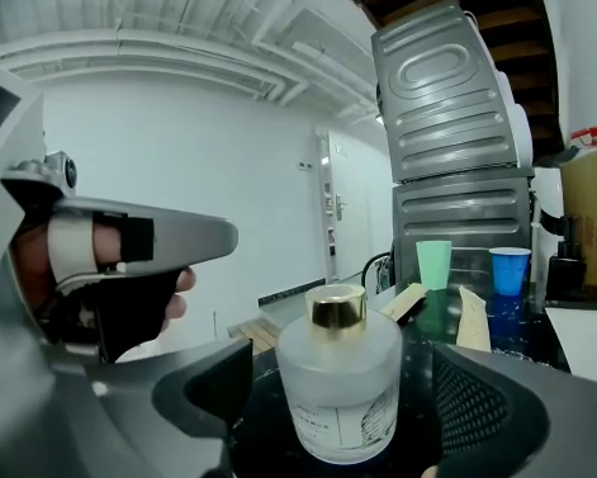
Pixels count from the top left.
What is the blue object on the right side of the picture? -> It is a blue cup.
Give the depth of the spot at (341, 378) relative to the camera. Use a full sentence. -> Along the camera's viewing axis, the spot at (341, 378) is 2.4 in out.
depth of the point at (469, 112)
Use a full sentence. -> The camera depth at the point at (469, 112) is 16.5 in.
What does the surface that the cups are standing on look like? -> It is a dark, shiny surface with light speckles.
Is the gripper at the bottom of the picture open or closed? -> It is open.
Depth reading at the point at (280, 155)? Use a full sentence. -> The photo places the point at (280, 155) at a depth of 80.2 in.
